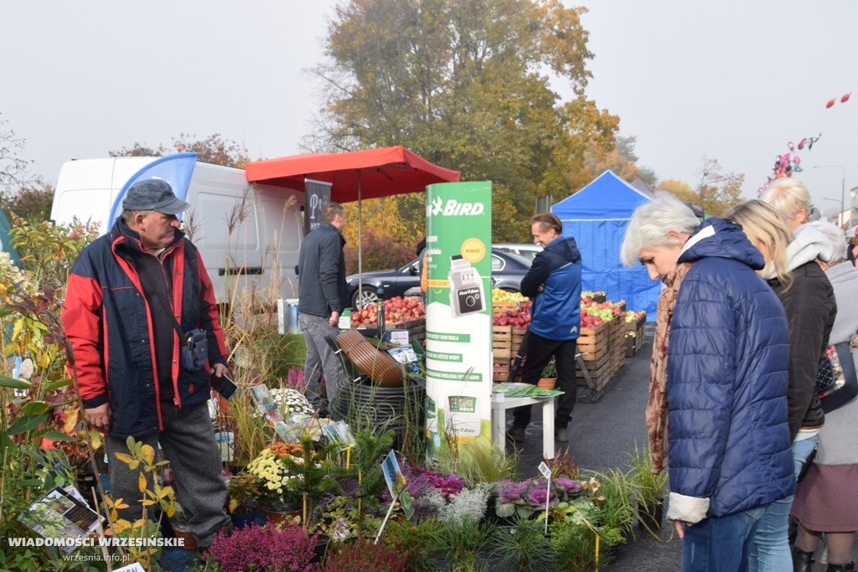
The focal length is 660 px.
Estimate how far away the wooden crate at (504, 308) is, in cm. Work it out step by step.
Edges: (492, 308), (517, 307)
Physical span: about 34.9 cm
Apparent span = sqrt((517 - 492)^2 + (308 - 307)^2) = 25 px
Depth = focal length * physical span / apparent span = 660 * 34.9 / 25 = 921.4 cm
